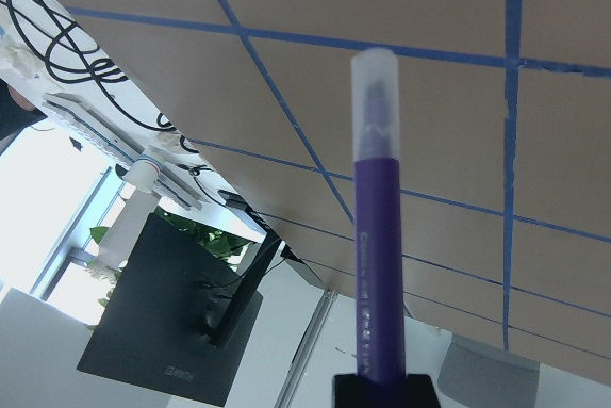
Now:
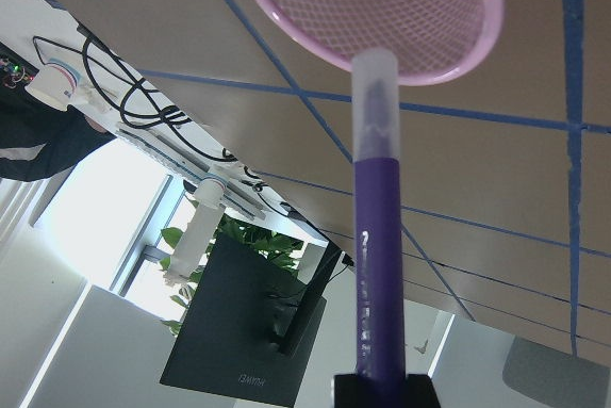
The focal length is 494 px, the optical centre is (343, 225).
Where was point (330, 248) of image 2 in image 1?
[269, 237]
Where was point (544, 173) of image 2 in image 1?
[482, 123]
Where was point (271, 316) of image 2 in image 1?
[204, 308]
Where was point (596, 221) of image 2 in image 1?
[530, 181]
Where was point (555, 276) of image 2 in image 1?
[489, 253]
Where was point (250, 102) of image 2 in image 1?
[187, 48]
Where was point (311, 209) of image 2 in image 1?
[250, 189]
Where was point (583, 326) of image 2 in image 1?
[515, 313]
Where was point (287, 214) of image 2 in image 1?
[225, 203]
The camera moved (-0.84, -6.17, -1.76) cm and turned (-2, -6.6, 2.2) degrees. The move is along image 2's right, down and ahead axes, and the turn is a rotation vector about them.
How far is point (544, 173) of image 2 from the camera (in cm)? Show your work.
Same point in image 1: (482, 123)
Lens distortion: small
Corrected for the turn = (482, 123) rotated by (2, 6.6, -2.2) degrees = (543, 94)
Disparity in y = 94 − 173 = -79 px
Pixels from centre = 94 − 225 = -131 px
Depth = (focal length × move down − pixels from centre × move ahead) ÷ disparity = (494 × (-6.17) − (-131) × (-1.76)) ÷ (-79) = (-3047.98 − 230.56) ÷ (-79) = -3278.54 ÷ (-79) = 41.5 cm
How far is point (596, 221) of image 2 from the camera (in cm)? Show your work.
Same point in image 1: (530, 181)
Lens distortion: small
Corrected for the turn = (530, 181) rotated by (2, 6.6, -2.2) degrees = (597, 152)
Disparity in y = 152 − 221 = -69 px
Pixels from centre = 152 − 225 = -73 px
Depth = (focal length × move down − pixels from centre × move ahead) ÷ disparity = (494 × (-6.17) − (-73) × (-1.76)) ÷ (-69) = (-3047.98 − 128.48) ÷ (-69) = -3176.46 ÷ (-69) = 46.0 cm
